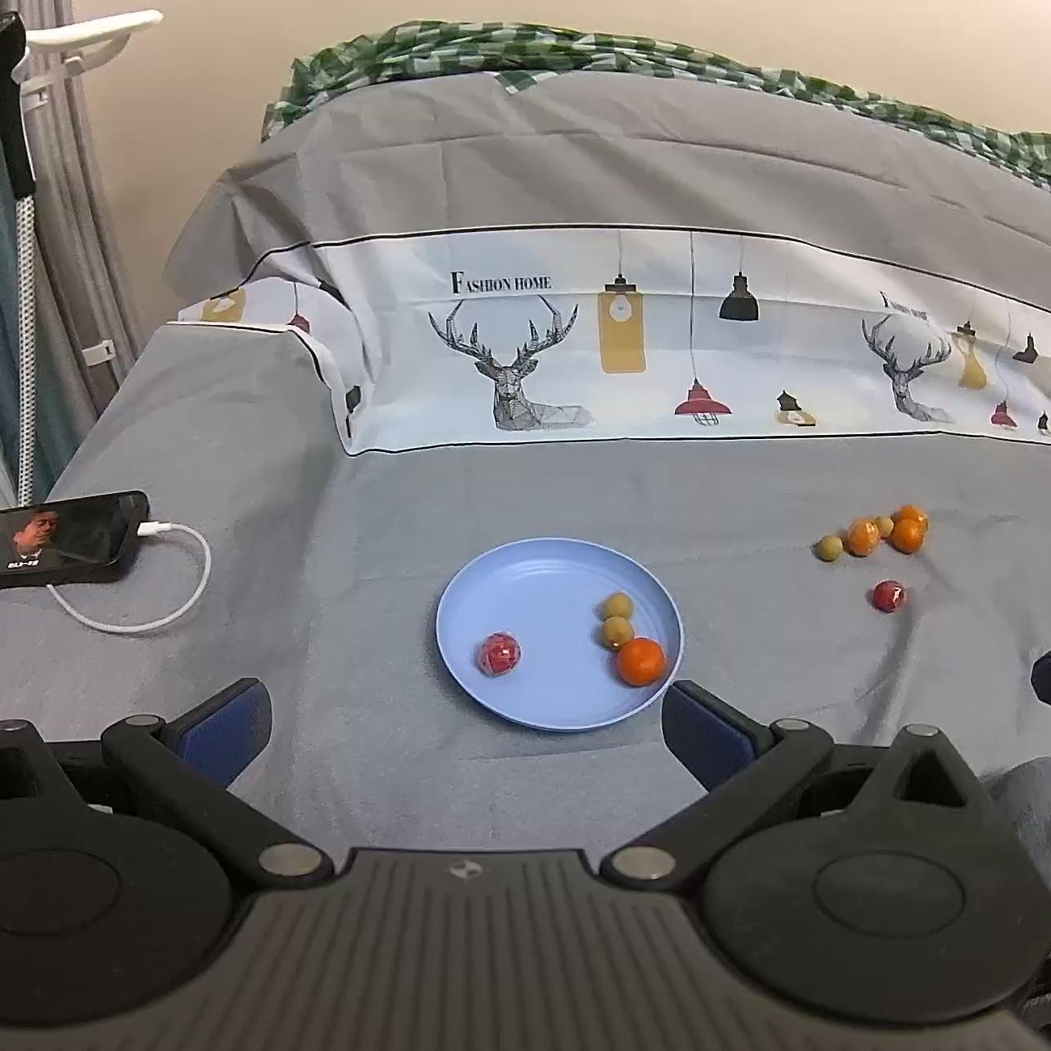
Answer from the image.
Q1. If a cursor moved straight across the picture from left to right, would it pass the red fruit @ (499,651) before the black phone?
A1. no

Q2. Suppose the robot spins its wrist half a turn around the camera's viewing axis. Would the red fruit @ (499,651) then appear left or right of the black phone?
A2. left

